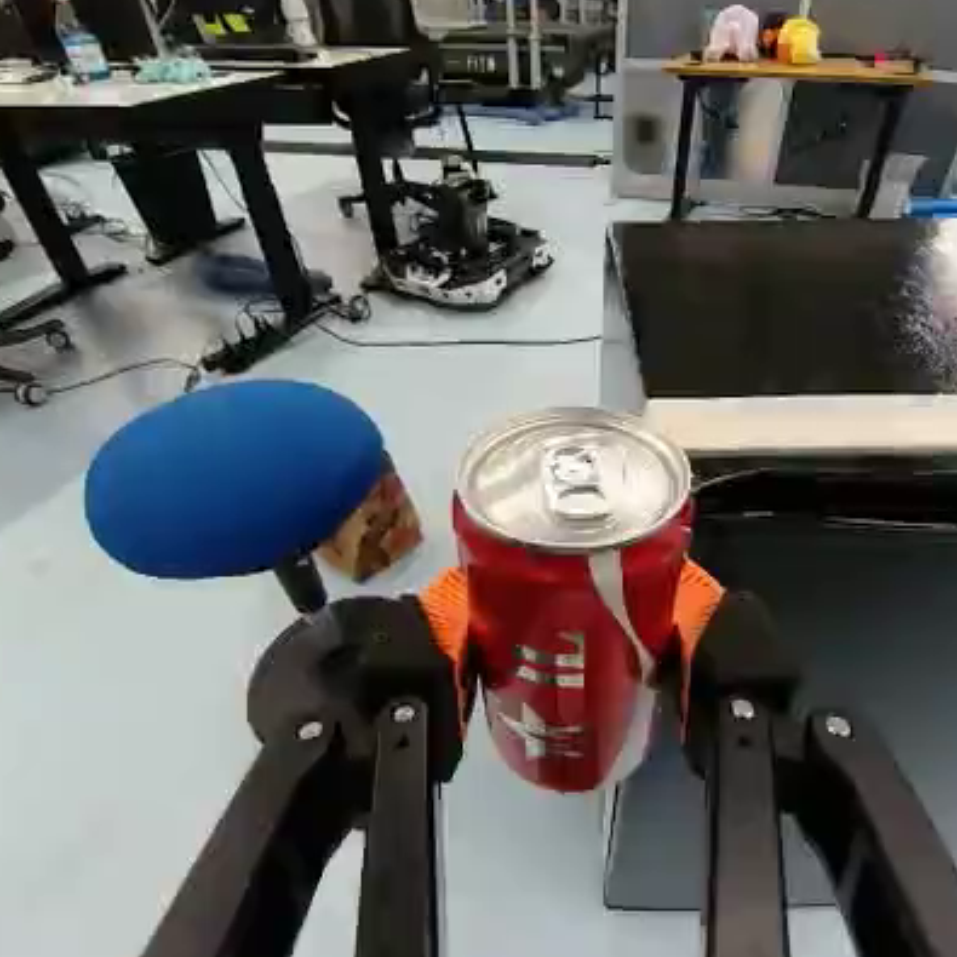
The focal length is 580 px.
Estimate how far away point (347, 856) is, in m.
0.833
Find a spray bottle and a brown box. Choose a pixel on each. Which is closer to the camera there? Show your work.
Spray bottle: pixel (73, 27), depth ≈ 144.3 cm
Brown box: pixel (376, 531), depth ≈ 119.2 cm
Compare the depths: 119.2 < 144.3
Closer: brown box
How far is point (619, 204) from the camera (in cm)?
326.5
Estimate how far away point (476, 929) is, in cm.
77.1
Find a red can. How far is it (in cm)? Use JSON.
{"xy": [558, 594], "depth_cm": 12.7}
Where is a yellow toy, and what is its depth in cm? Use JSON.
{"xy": [800, 42], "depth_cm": 231.8}
